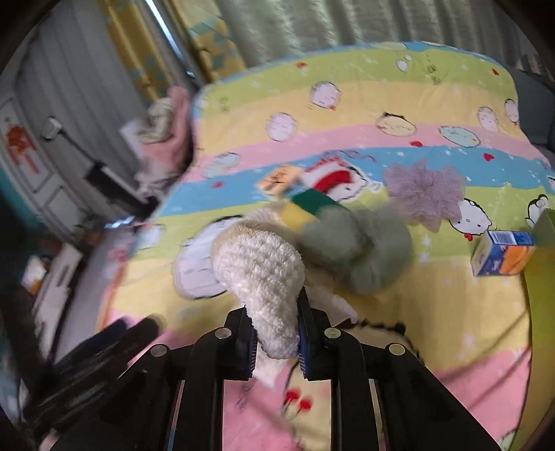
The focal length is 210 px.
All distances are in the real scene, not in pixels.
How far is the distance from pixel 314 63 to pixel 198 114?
0.36 m

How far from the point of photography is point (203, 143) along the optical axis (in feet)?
1.85

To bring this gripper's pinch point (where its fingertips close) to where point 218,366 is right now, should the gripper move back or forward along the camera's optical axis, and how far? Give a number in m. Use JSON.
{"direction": "back", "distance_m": 0.067}

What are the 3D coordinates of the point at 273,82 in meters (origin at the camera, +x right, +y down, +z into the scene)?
(-0.005, -0.393, 0.439)

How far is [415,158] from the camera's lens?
0.29m

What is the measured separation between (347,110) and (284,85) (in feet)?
0.55

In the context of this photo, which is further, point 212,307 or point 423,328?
point 212,307

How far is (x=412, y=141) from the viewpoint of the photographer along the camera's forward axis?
320mm

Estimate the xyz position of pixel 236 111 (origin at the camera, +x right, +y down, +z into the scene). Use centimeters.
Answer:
(-10.6, -34.2, 50.0)

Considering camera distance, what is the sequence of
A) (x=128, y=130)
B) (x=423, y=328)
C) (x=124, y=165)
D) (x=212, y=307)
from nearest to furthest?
(x=423, y=328)
(x=212, y=307)
(x=128, y=130)
(x=124, y=165)

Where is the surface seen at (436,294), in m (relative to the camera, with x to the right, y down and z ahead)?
(0.159, 0.056, 0.162)

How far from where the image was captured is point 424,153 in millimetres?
288

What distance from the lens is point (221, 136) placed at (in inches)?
21.27

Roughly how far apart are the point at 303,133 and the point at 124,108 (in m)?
1.16

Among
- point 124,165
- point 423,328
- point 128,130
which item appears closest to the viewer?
point 423,328

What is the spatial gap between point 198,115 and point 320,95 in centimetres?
35.6

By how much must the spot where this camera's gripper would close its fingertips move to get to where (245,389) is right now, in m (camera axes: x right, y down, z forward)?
(-0.030, 0.112, 0.040)

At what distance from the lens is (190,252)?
0.34 meters

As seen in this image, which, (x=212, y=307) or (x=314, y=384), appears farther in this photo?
(x=212, y=307)

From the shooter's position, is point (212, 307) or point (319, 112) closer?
point (212, 307)

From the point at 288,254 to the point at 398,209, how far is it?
178mm

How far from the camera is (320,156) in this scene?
0.38 metres

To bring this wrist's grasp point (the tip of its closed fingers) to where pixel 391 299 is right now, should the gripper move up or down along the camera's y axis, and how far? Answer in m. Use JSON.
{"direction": "down", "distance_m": 0.024}

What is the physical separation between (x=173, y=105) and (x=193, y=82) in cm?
39.2

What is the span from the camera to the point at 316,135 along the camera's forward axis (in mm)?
442

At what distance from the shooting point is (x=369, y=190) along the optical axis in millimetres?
282

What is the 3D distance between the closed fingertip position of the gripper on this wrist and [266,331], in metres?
0.04
